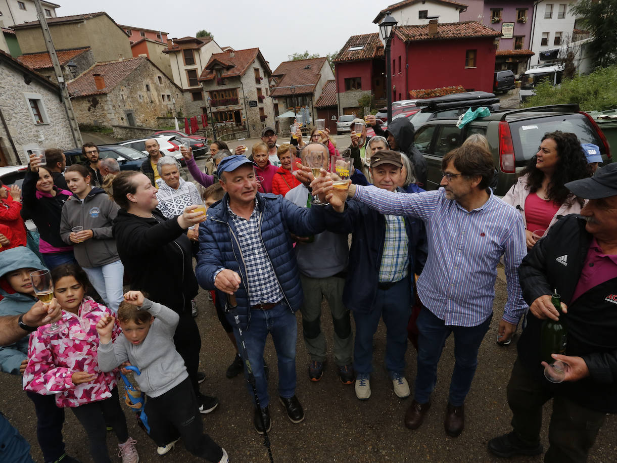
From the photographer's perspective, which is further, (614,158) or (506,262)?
(614,158)

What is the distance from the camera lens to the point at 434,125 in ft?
20.3

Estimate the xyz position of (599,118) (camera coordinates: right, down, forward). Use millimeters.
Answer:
(5259, -2039, 5752)

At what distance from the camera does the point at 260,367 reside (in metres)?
2.66

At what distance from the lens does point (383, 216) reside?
2490mm

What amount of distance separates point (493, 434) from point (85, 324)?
3.08m

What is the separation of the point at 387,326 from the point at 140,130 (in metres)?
28.2

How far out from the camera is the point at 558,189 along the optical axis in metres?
2.76

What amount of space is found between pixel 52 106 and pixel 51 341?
2104 centimetres

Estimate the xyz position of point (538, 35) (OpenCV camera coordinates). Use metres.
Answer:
(26.23, -22.31, 36.53)

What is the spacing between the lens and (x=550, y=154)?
9.09 feet

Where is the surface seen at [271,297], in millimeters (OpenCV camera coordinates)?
(-280, 504, 2499)

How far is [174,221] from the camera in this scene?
223cm

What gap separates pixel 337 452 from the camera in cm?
248

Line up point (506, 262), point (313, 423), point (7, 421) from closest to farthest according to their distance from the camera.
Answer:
point (7, 421), point (506, 262), point (313, 423)

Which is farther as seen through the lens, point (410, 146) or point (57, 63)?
point (57, 63)

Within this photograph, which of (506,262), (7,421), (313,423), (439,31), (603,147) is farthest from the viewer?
(439,31)

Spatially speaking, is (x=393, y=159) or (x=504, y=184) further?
(x=504, y=184)

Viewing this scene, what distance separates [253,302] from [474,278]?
158cm

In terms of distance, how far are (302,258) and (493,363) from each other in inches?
84.3

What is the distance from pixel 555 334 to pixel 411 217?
1.16 metres

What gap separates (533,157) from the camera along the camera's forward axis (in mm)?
2939

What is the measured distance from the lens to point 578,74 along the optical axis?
18.5 m
